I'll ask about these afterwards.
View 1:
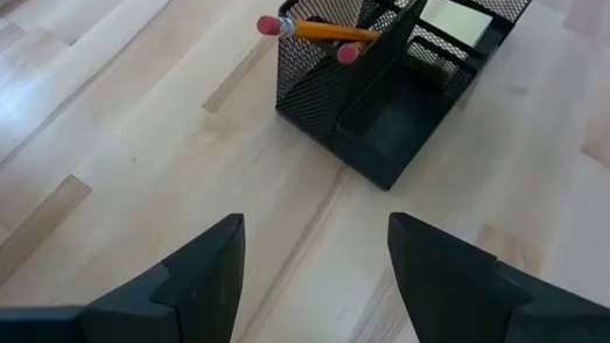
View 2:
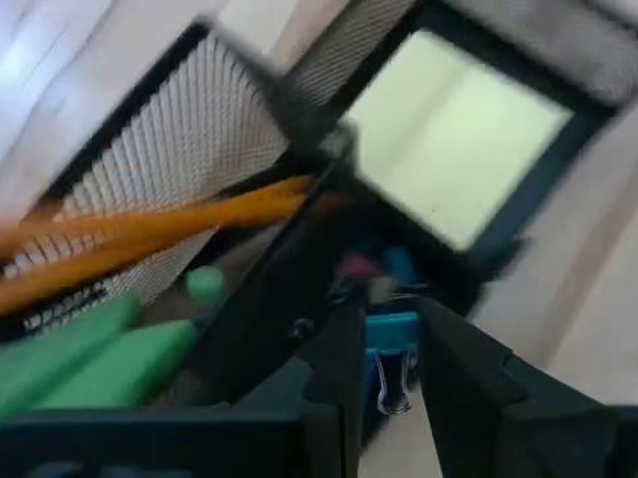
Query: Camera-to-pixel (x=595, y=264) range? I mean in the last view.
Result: ~18.3 centimetres
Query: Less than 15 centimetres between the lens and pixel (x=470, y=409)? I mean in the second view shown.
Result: yes
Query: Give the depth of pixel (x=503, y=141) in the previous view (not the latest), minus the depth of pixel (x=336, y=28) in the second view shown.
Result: 7.8 centimetres
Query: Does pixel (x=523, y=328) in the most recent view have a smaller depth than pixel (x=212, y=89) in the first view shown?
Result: yes
